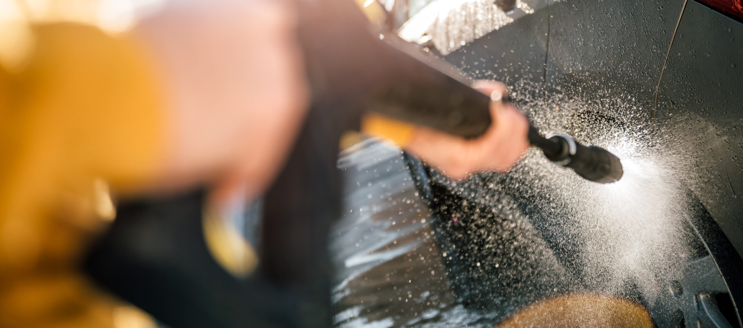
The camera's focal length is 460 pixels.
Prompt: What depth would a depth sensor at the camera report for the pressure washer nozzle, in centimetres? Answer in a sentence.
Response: The z-distance from the camera to the pressure washer nozzle is 47.5 cm.

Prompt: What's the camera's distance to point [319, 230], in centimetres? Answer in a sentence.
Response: From the look of it, point [319, 230] is 25.9 cm from the camera.

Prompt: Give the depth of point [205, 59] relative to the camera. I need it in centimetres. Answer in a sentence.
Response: The camera sees point [205, 59] at a depth of 22.3 cm.

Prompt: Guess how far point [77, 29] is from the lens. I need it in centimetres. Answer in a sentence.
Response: The z-distance from the camera to point [77, 29] is 20.0 cm.

